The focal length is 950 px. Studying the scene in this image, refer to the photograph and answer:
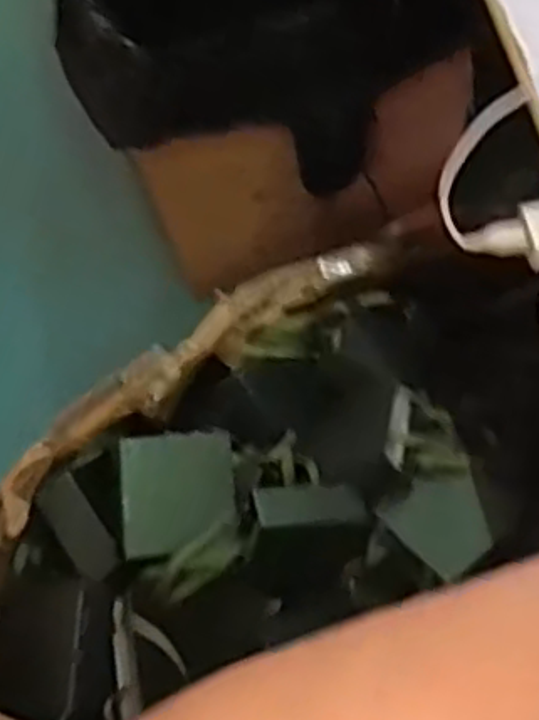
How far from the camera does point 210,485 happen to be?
0.76 meters

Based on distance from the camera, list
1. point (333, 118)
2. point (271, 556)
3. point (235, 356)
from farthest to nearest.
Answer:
point (333, 118) → point (235, 356) → point (271, 556)

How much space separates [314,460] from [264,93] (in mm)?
558

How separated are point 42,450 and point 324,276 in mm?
302

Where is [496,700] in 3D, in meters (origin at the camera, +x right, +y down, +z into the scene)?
(0.076, 0.114, 0.319)

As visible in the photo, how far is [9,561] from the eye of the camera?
2.535 feet

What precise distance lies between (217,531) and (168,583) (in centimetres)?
5.1

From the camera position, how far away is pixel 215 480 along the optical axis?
756 millimetres

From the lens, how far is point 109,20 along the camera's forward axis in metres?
1.06

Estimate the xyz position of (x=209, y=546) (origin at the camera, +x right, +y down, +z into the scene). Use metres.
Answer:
(-0.044, 0.139, 0.731)

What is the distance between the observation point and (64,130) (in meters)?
1.90

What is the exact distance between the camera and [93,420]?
2.649 feet

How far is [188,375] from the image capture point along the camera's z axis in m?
0.85

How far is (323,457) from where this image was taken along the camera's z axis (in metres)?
0.78

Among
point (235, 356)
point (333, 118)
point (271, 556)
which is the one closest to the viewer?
point (271, 556)

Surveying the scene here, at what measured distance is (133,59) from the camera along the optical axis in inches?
42.53

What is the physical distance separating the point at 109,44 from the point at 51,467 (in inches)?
20.50

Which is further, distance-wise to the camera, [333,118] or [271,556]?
[333,118]

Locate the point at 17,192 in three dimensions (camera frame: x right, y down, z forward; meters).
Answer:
(-0.479, -0.324, 1.870)

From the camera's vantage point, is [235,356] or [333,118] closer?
[235,356]

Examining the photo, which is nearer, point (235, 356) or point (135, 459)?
point (135, 459)

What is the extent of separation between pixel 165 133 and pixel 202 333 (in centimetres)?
37.6

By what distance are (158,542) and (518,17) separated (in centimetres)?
46.3
